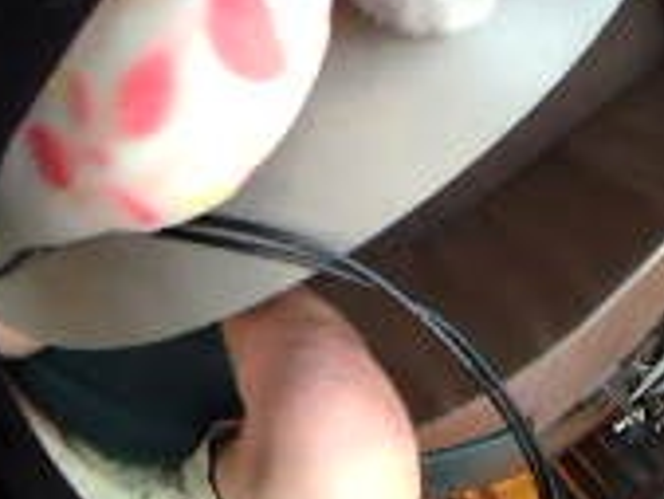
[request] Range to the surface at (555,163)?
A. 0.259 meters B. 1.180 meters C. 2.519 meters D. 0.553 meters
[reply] D
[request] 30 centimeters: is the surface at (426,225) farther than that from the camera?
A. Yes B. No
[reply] A
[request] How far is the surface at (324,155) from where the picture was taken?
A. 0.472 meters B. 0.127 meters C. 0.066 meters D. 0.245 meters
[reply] B
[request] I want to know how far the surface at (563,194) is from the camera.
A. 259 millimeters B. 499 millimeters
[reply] B
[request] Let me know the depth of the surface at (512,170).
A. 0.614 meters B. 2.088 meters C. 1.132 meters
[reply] A
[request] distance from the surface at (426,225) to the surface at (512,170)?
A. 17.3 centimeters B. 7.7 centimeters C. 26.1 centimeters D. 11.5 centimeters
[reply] C
